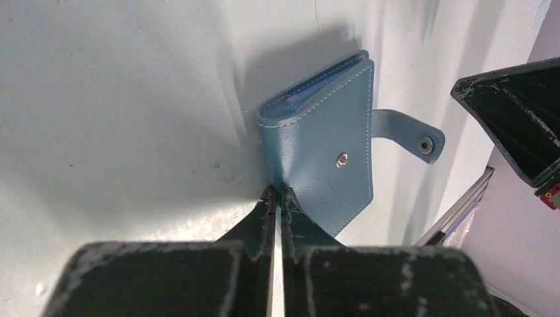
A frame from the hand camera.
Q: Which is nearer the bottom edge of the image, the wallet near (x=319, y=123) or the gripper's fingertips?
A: the gripper's fingertips
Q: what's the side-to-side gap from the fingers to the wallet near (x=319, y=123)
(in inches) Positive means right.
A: 0.8
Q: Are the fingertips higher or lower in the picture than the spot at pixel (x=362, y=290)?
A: higher
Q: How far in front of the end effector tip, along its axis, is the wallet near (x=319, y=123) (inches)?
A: 0.7
